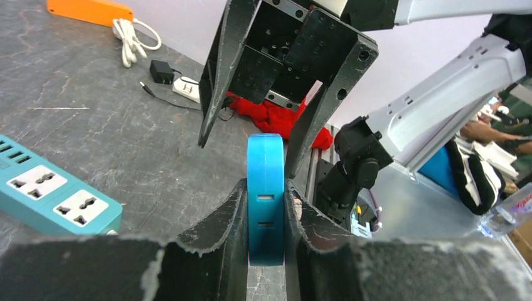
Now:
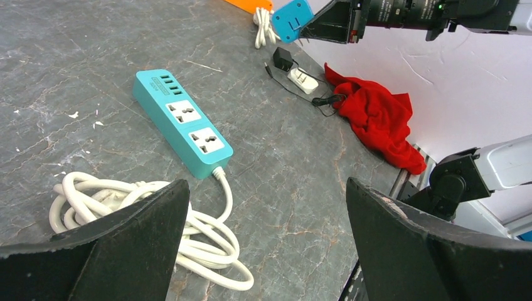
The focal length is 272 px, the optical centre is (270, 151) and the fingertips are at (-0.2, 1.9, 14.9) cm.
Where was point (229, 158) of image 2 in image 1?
[122, 214]
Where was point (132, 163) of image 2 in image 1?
out of view
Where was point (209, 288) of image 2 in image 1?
out of view
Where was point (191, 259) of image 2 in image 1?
out of view
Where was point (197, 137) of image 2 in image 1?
[67, 209]
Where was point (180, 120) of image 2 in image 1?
[37, 195]
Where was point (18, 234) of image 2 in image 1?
out of view
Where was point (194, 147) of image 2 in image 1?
[66, 222]
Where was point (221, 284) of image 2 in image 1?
out of view
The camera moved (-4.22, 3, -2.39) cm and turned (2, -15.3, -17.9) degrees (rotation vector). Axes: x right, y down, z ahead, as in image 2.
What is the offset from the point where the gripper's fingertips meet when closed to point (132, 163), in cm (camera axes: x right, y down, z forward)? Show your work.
In image 1: out of view, so can't triangulate
Depth by eye ≈ 29.3 cm
Right of the camera ≈ -15.0 cm
Down from the camera ≈ 1.4 cm
Offset = (right, down, depth) − fingertips = (-15.0, 1.4, 29.3) − (-0.2, 1.9, 14.9) = (-14.8, -0.5, 14.4) cm
Between the fingers? no
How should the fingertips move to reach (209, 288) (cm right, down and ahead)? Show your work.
In image 1: out of view, so can't triangulate
Depth by eye ≈ 25.3 cm
Right of the camera ≈ -5.7 cm
Down from the camera ≈ 12.9 cm
Offset = (right, down, depth) − fingertips = (-5.7, 12.9, 25.3) − (-0.2, 1.9, 14.9) = (-5.5, 11.0, 10.4) cm
Between the fingers? no
